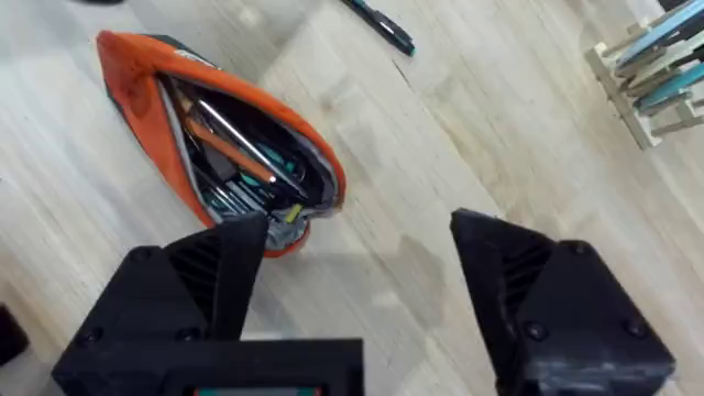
[request] With the surface at (61,333) as zero, what's the depth of the surface at (661,273)?
[1] 0.054 m
[2] 0.099 m
[3] 0.016 m
[4] 0.029 m
[reply] 2
[request] Give the depth of the orange pen at (230,152) relative to the camera.
[1] 0.539 m
[2] 0.335 m
[reply] 2
[request] What is the distance between the camera and the surface at (535,119)?
[1] 0.431 m
[2] 0.250 m
[reply] 1
[request] Give the depth of the surface at (422,78) relative to the camera.
[1] 0.655 m
[2] 0.414 m
[3] 1.037 m
[4] 1.641 m
[reply] 2
[request] Distance of the surface at (449,293) from the lens?
[1] 0.777 m
[2] 0.397 m
[reply] 2
[request] Give an estimate of the distance between the orange pen at (230,152) and the surface at (422,78).
[1] 0.127 m
[2] 0.208 m
[reply] 2
[request] Estimate depth: the surface at (99,89).
[1] 0.362 m
[2] 0.223 m
[reply] 1
[request] What depth does the camera see the surface at (198,41) at?
[1] 0.198 m
[2] 0.380 m
[3] 0.731 m
[4] 0.103 m
[reply] 2
